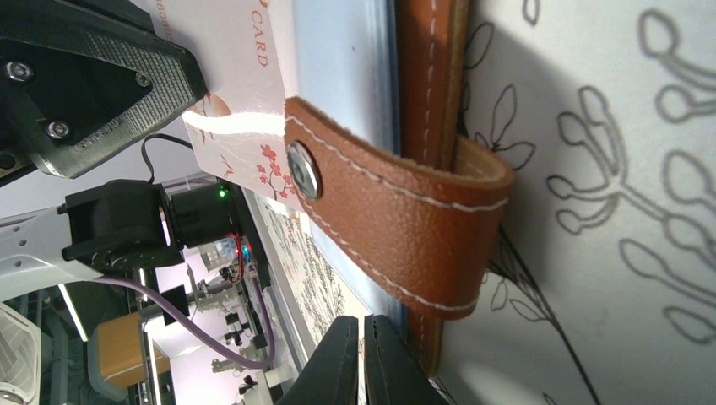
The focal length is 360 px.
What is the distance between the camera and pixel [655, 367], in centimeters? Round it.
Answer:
4 centimetres.
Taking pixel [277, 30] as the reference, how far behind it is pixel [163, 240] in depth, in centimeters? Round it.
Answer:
26 centimetres.
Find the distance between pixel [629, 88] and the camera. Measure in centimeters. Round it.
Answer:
3 centimetres.
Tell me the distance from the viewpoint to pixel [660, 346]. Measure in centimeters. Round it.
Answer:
4 centimetres.
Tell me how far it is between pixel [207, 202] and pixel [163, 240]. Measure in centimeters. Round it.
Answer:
6 centimetres.
